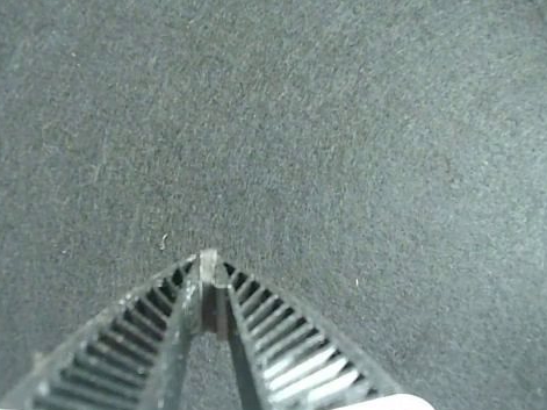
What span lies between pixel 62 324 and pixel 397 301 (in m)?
0.10

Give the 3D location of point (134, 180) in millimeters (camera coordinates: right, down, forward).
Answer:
(-45, -8, 168)

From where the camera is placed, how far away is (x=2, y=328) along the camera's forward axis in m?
0.15

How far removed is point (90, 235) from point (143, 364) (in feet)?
0.28

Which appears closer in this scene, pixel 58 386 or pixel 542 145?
pixel 58 386

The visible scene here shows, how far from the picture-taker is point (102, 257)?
0.528ft

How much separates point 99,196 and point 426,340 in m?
0.11

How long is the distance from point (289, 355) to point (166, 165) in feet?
0.32

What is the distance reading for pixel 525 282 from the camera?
0.17m

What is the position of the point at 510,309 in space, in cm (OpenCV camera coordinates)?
(7.4, 3.3, 17.1)

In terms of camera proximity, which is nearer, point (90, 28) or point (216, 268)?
point (216, 268)

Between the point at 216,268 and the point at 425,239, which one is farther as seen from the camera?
the point at 425,239

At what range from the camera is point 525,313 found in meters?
0.17

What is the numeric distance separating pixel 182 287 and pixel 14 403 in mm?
43

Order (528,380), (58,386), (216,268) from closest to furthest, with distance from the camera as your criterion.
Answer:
(58,386), (216,268), (528,380)

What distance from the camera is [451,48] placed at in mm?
195

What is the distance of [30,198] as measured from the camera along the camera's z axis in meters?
0.16

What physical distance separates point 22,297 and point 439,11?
0.17 metres

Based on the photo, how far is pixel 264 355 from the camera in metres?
0.09

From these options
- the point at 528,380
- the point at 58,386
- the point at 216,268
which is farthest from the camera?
the point at 528,380

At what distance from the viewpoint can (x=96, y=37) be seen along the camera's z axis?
0.590 ft

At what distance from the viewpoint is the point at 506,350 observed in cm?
16.7

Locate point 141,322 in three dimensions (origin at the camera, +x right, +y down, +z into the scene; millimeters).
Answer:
(-24, 21, 97)
